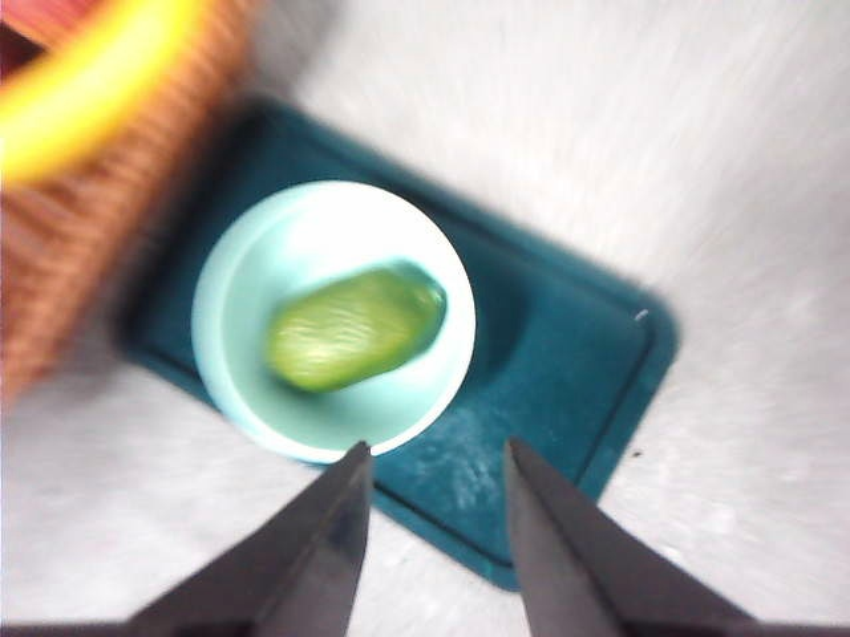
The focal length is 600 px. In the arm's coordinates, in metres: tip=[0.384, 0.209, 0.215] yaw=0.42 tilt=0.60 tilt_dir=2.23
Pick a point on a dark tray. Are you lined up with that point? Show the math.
Dark tray: at (574, 352)
Where the gripper would land if lowered straight down: (492, 451)
Error right in the image ~ 0.041 m
Error up in the image ~ 0.050 m
Image right, in the arm's axes = (cos(yaw), sin(yaw)) = (cos(0.42), sin(0.42)) = (0.913, 0.408)
Image up, in the arm's axes = (-sin(yaw), cos(yaw)) = (-0.408, 0.913)
Move = error right * image right + error up * image up = 0.041 * (0.913, 0.408) + 0.050 * (-0.408, 0.913) = (0.017, 0.062) m
Goal = tip + move = (0.384, 0.209) + (0.017, 0.062) = (0.401, 0.271) m
Distance to move = sqrt(0.017**2 + 0.062**2) = 0.064 m
Lined up (within 0.02 m)? 0.064 >= 0.02, so no
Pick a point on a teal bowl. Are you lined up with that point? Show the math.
Teal bowl: at (314, 232)
Where the gripper would land if lowered straight down: (492, 451)
Error right in the image ~ -0.082 m
Error up in the image ~ 0.101 m
Image right, in the arm's axes = (cos(yaw), sin(yaw)) = (cos(0.42), sin(0.42)) = (0.913, 0.408)
Image up, in the arm's axes = (-sin(yaw), cos(yaw)) = (-0.408, 0.913)
Move = error right * image right + error up * image up = -0.082 * (0.913, 0.408) + 0.101 * (-0.408, 0.913) = (-0.116, 0.059) m
Goal = tip + move = (0.384, 0.209) + (-0.116, 0.059) = (0.268, 0.268) m
Distance to move = sqrt((-0.116)**2 + 0.059**2) = 0.130 m
Lined up (within 0.02 m)? 0.130 >= 0.02, so no
